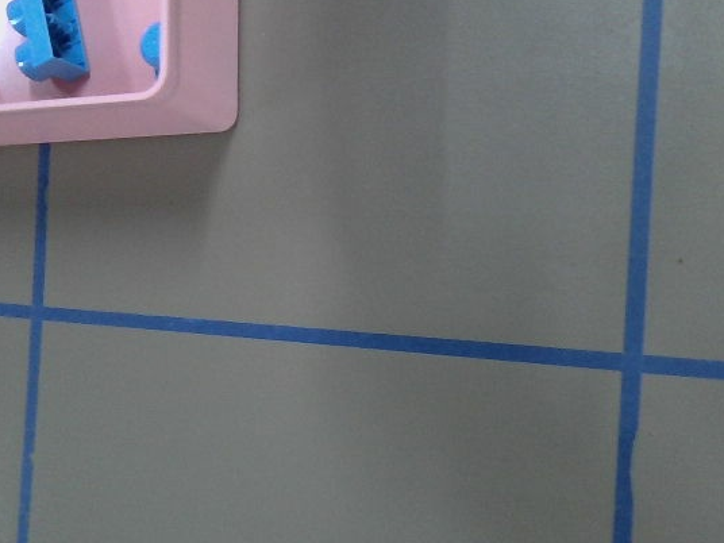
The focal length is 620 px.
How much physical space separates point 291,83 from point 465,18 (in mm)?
113

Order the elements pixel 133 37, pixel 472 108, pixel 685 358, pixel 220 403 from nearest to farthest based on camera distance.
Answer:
1. pixel 685 358
2. pixel 472 108
3. pixel 220 403
4. pixel 133 37

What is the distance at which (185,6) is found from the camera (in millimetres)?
328

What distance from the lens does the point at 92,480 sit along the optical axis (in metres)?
0.423

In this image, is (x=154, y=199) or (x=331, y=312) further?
(x=154, y=199)

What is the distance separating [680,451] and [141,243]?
13.84 inches

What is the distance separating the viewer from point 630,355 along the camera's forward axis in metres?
0.347

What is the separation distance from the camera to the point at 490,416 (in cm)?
36.3

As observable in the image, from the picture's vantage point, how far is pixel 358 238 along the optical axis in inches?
15.19

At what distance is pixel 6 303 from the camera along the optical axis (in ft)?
1.464

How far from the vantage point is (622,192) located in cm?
35.1

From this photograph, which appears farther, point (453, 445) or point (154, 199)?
point (154, 199)

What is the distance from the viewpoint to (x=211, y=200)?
411 mm

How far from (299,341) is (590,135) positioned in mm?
210

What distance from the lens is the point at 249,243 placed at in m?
0.403

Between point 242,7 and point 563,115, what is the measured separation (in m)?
0.217

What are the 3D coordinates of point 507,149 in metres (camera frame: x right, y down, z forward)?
(0.084, -0.071, 0.367)

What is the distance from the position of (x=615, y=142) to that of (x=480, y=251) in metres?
0.095

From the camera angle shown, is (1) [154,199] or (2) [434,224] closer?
(2) [434,224]

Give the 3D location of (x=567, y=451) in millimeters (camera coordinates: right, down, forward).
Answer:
(115, 101, 352)

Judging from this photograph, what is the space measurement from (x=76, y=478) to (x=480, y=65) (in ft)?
1.253

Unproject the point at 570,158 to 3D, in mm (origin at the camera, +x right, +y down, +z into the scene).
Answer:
(118, -64, 358)

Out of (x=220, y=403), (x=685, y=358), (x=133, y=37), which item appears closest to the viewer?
(x=685, y=358)
